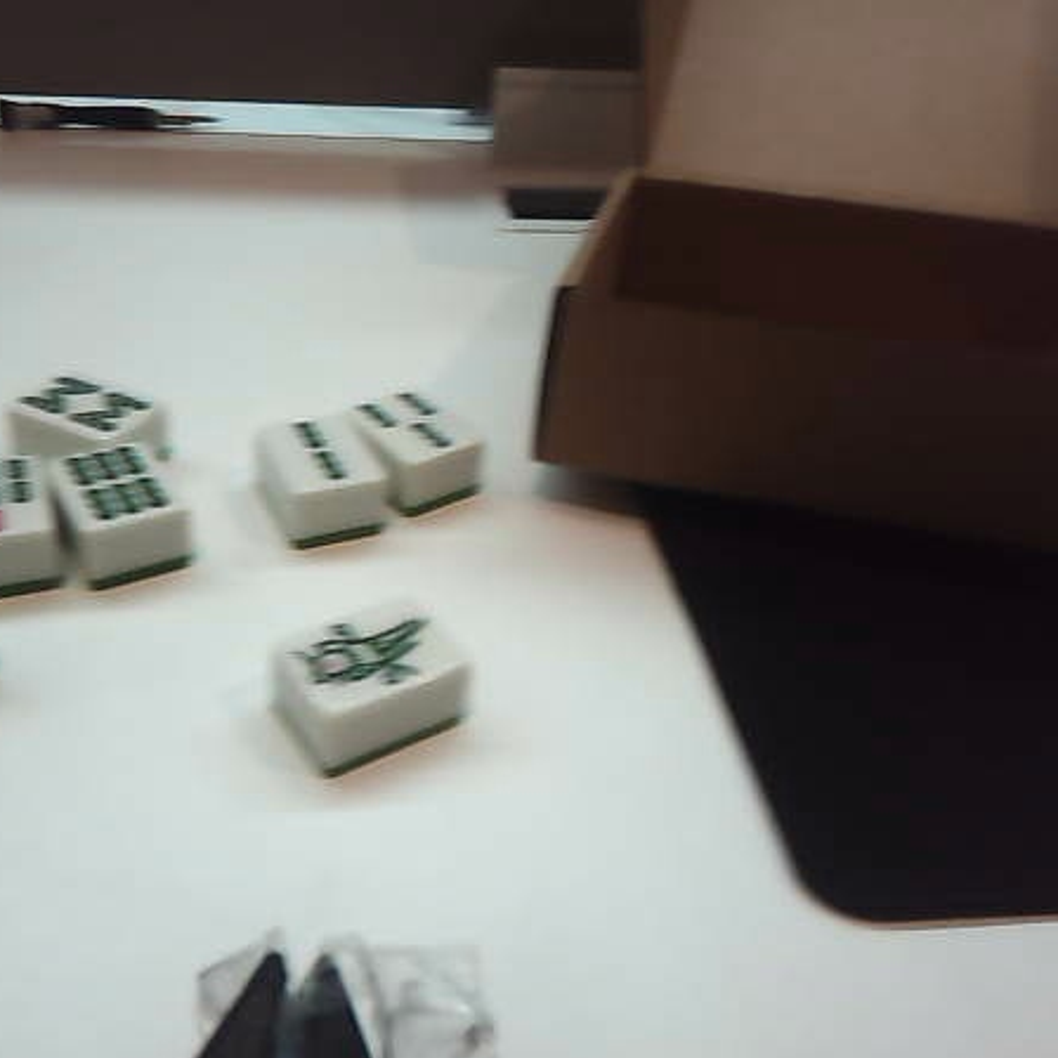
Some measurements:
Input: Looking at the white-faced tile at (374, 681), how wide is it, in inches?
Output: 1.9 inches
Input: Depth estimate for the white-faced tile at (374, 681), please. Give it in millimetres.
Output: 266 millimetres
